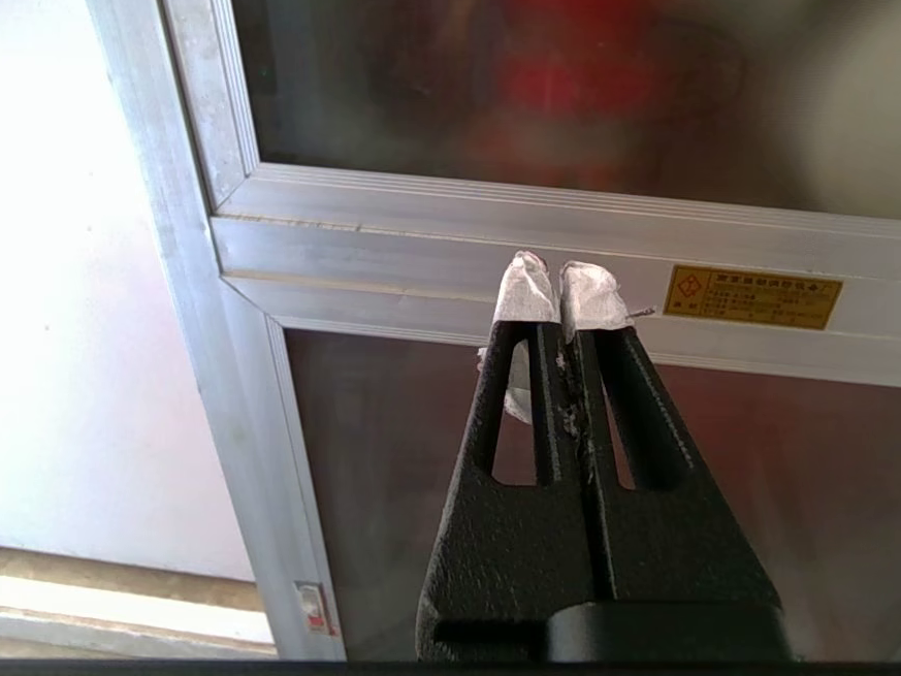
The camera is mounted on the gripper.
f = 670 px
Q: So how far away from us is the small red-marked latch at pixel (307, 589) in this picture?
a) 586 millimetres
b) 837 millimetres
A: a)
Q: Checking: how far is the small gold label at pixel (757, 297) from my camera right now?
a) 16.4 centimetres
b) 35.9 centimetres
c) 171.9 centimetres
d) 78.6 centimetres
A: b)
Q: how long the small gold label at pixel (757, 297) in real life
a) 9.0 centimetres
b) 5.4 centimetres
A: a)
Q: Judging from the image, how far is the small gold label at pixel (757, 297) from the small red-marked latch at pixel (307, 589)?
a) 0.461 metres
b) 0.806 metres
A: a)
